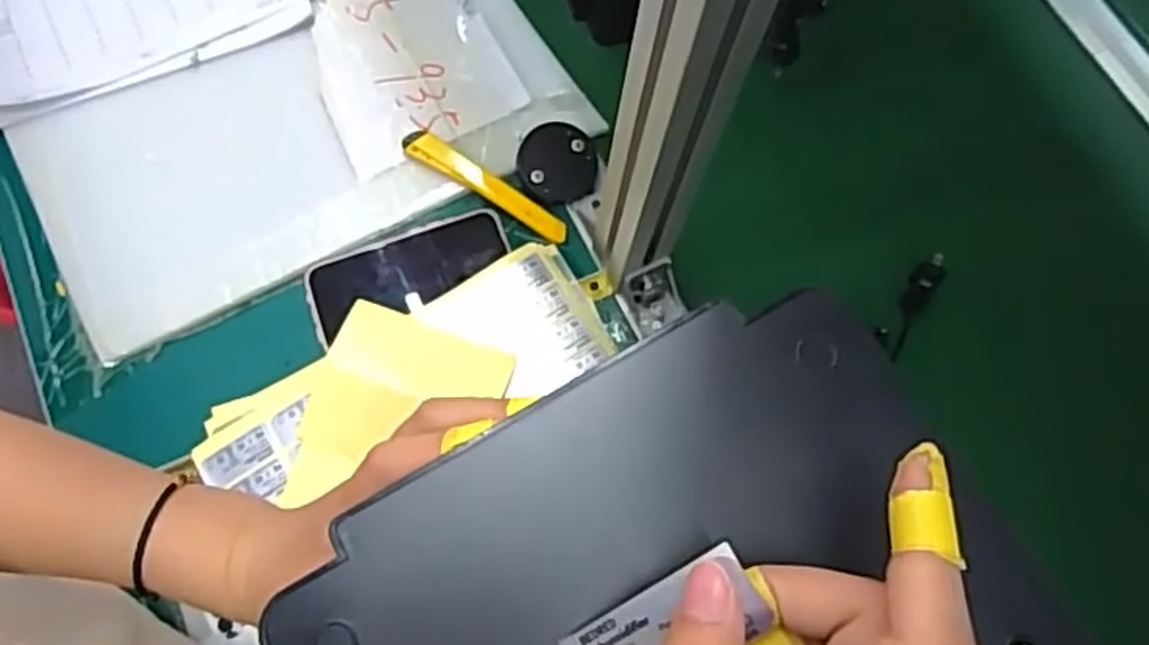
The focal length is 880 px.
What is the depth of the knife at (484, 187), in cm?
65.5
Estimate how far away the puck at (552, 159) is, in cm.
66.0
